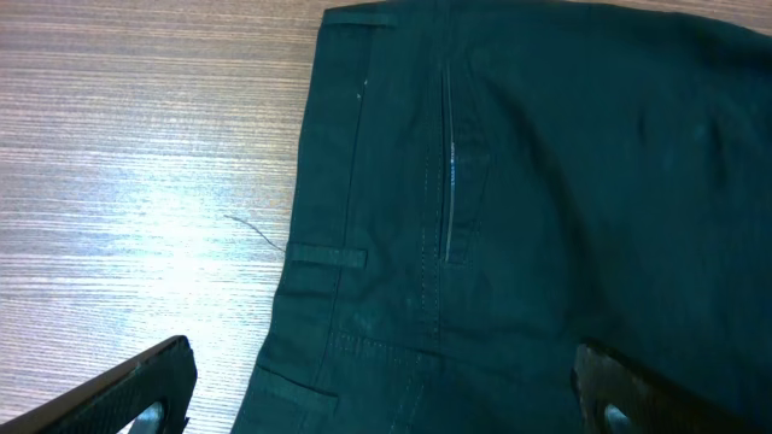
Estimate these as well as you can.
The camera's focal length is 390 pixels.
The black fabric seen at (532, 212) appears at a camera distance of 0.256 m.
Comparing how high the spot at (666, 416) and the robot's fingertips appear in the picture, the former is lower.
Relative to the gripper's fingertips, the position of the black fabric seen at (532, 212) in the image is higher.
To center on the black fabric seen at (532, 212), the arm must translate right.
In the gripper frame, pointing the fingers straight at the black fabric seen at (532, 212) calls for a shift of 0.096 m to the right and 0.037 m down.
